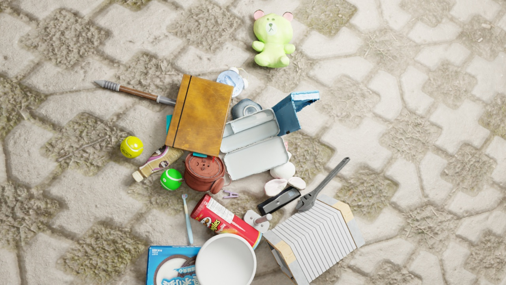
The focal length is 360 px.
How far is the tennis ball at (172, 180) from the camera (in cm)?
110.4
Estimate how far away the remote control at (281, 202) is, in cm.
119.4
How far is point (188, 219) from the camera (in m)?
1.117
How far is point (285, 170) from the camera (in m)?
1.138
